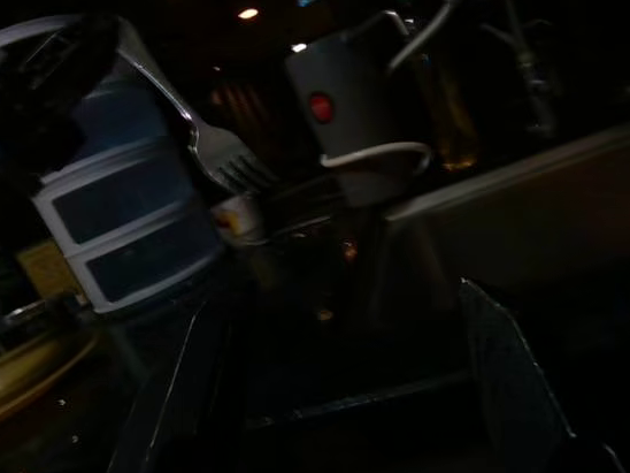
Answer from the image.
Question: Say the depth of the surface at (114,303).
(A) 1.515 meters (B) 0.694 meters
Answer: (B)

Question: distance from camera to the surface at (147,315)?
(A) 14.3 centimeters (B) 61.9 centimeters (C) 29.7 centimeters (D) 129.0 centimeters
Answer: (B)

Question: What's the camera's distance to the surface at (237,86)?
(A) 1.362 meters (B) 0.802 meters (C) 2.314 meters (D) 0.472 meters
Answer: (B)

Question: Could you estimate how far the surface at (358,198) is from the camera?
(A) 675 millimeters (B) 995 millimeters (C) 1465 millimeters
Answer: (A)

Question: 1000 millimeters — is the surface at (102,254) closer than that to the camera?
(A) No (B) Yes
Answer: (B)

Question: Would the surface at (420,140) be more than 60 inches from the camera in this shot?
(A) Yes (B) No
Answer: (B)

